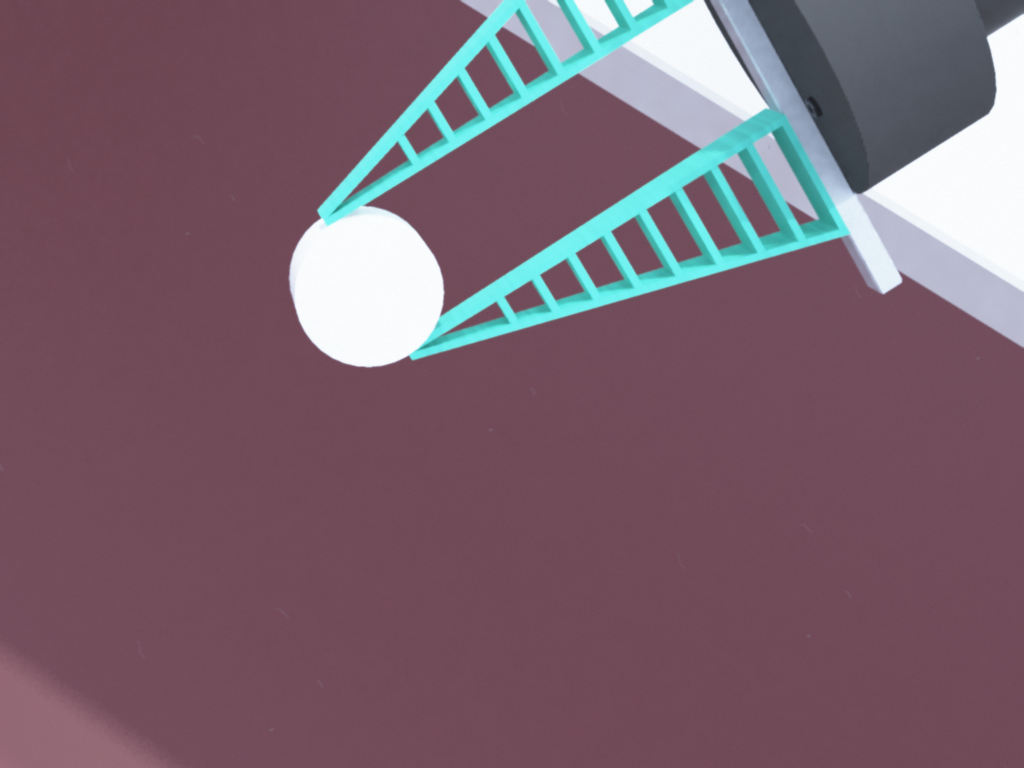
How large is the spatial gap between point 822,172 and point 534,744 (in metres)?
0.767

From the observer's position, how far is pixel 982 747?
3.975 ft

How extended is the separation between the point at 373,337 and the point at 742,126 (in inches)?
3.83

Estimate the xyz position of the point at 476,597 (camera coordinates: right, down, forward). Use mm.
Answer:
(-21, 128, 1211)

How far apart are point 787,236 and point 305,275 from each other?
0.365 ft

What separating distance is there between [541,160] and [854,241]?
894mm

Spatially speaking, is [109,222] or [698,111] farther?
[109,222]

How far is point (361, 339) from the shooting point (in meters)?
0.442

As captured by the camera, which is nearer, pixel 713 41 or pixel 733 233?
pixel 713 41

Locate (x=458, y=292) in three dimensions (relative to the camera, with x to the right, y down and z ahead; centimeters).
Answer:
(-3.4, -5.9, 129.6)

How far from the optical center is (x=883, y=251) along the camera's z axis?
46.3cm

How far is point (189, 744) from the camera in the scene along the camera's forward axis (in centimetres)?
115.1

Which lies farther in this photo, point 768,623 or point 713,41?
point 768,623

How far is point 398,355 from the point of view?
44.5cm

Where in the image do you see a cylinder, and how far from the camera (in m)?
[366,287], 0.440 m

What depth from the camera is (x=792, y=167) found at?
0.465m

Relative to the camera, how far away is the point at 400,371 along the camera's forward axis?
1.267 meters

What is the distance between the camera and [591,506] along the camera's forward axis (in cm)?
124.5
